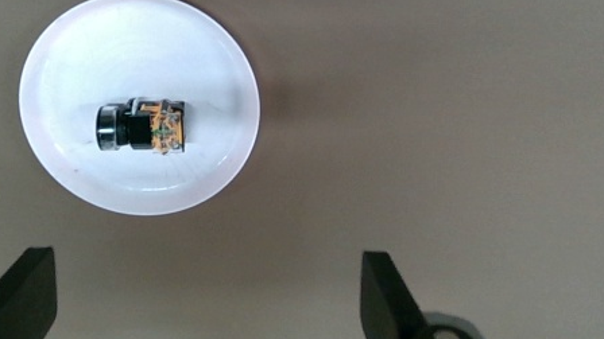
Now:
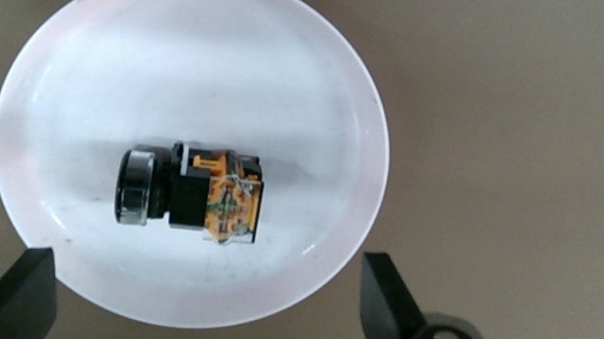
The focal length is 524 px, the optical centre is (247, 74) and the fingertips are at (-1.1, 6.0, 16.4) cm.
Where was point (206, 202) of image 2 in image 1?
[150, 130]
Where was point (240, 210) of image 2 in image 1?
[172, 132]
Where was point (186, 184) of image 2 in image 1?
[136, 121]
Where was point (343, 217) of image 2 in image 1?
[241, 132]
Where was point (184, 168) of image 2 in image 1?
[133, 111]
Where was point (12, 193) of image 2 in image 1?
[37, 144]
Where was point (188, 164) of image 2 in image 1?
[136, 109]
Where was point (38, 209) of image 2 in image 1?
[54, 151]
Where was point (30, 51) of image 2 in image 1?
[34, 55]
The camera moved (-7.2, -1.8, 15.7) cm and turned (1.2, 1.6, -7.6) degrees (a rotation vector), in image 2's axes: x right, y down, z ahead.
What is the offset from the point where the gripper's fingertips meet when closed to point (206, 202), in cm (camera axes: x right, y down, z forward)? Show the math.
In image 1: (150, 130)
Lens distortion: small
Without the rotation = (150, 130) rotated by (-1.2, -1.6, 7.6) degrees = (127, 127)
Shift in x = 127 - 206 = -79 px
Pixels from centre = 127 - 247 = -120 px
Depth = (focal length · move right - pixels from centre · move ahead) / shift = (524 · (-7.2) - (-120) · 15.7) / (-79) = (-3772.8 - (-1884)) / (-79) = -1888.8 / (-79) = 23.9 cm
Right of the camera = (x - centre x) · depth / focal length = (206 - 247) · 23.9 / 524 = -1.9 cm
Down from the camera = (y - centre y) · depth / focal length = (202 - 74) · 23.9 / 524 = 5.8 cm
Offset = (right, down, depth) - fingertips = (-1.9, 5.8, 23.9) - (-1.1, 6.0, 16.4) = (-0.8, -0.2, 7.5) cm
Between the fingers? no
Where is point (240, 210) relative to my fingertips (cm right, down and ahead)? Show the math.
In image 1: (172, 132)
Lens distortion: small
Without the rotation = (172, 132) rotated by (-1.2, -1.6, 7.6) degrees = (149, 132)
Shift in x = 149 - 240 = -91 px
Pixels from centre = 149 - 247 = -98 px
Depth = (focal length · move right - pixels from centre · move ahead) / shift = (524 · (-7.2) - (-98) · 15.7) / (-91) = (-3772.8 - (-1538.6)) / (-91) = -2234.2 / (-91) = 24.6 cm
Right of the camera = (x - centre x) · depth / focal length = (240 - 247) · 24.6 / 524 = -0.3 cm
Down from the camera = (y - centre y) · depth / focal length = (210 - 74) · 24.6 / 524 = 6.4 cm
Offset = (right, down, depth) - fingertips = (-0.3, 6.4, 24.6) - (-1.1, 6.0, 16.4) = (0.8, 0.4, 8.2) cm
Between the fingers? no
